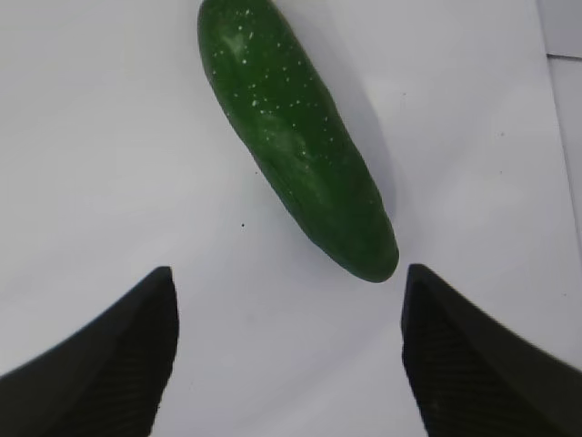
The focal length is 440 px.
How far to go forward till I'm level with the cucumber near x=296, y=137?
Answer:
Around 4.2 inches to go.
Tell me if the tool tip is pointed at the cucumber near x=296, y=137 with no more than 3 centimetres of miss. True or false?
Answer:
True
